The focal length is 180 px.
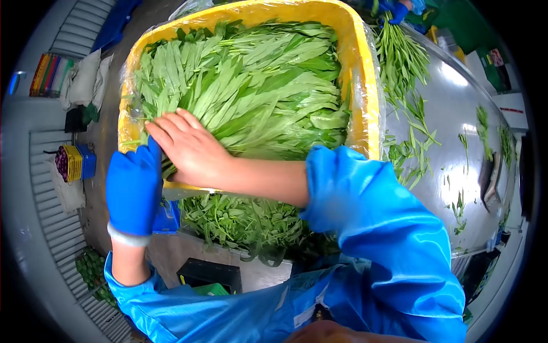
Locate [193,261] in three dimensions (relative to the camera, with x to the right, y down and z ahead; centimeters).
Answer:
(-76.1, 92.1, 163.8)

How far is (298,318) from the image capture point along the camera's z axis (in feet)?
0.55

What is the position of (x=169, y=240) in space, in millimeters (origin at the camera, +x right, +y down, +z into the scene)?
(-1053, 716, 1672)

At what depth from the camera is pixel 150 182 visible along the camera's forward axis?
0.19 metres

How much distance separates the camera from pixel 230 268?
1587mm

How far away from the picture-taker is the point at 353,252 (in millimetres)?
202

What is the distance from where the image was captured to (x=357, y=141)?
27.0 centimetres

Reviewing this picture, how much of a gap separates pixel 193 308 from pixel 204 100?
37.3 cm

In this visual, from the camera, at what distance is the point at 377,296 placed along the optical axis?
0.15 metres

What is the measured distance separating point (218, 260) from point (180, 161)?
1.74 m

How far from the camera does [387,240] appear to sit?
0.16 m

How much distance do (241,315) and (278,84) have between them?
0.45m

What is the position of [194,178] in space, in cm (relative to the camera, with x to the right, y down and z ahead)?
(-10.4, 0.3, 25.0)

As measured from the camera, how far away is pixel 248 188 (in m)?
0.25

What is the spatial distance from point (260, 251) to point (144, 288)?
43.2 cm

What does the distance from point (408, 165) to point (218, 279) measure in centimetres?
192.0

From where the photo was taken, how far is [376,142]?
257mm
